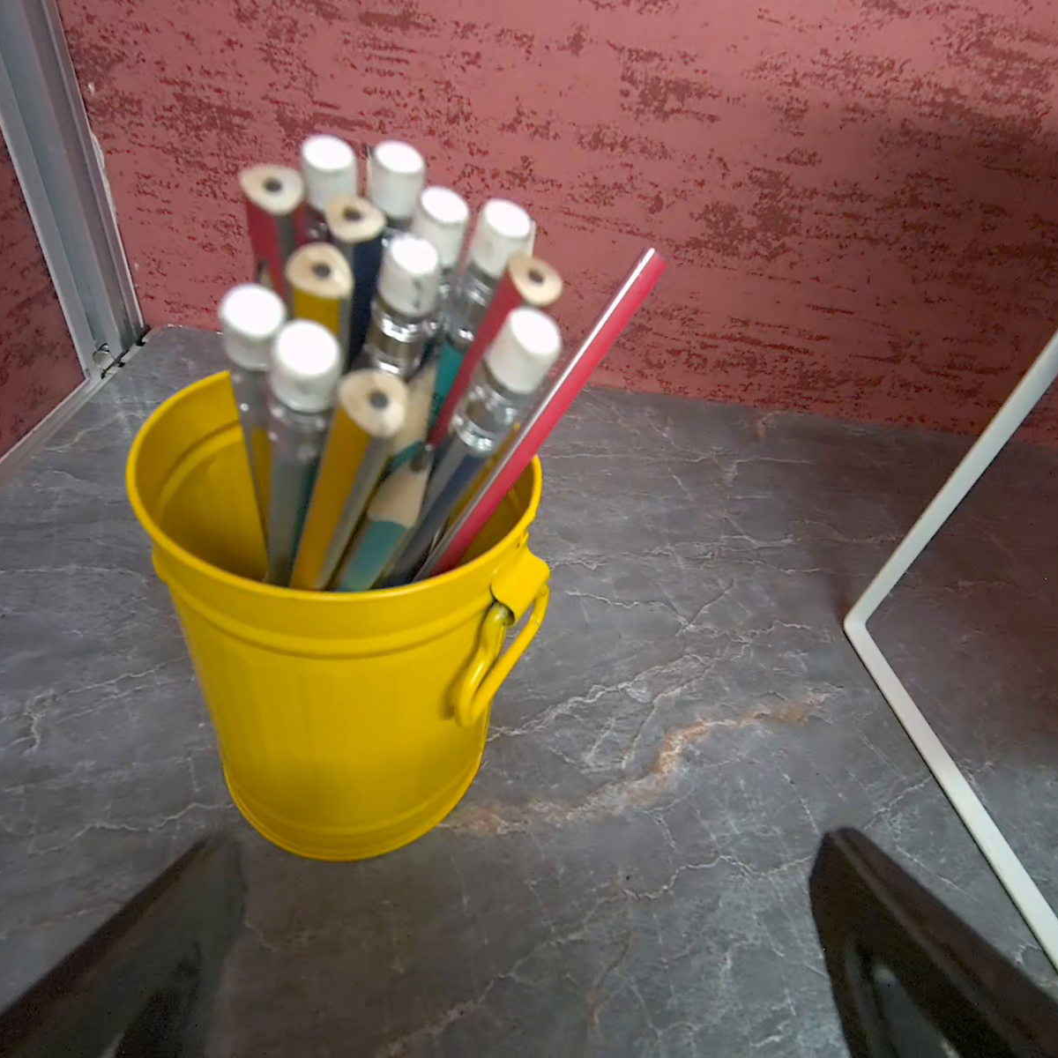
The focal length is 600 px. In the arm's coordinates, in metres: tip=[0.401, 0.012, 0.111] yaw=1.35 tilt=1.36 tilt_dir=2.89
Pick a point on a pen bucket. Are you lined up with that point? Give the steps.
Pen bucket: at (348, 714)
Spot straight below the gripper: (471, 1040)
Offset right in the image ≈ -0.039 m
Offset up in the image ≈ 0.040 m
Image right, in the arm's axes = (cos(yaw), sin(yaw)) = (cos(1.35), sin(1.35)) = (0.219, 0.976)
Image up, in the arm's axes = (-sin(yaw), cos(yaw)) = (-0.976, 0.219)
Move = offset right * image right + offset up * image up = -0.039 * (0.219, 0.976) + 0.040 * (-0.976, 0.219) = (-0.048, -0.029) m
Goal = tip + move = (0.401, 0.012) + (-0.048, -0.029) = (0.353, -0.017) m
Distance to move = sqrt((-0.048)^2 + (-0.029)^2) = 0.056 m
Lined up (within 0.02 m)? 0.056 >= 0.02, so no
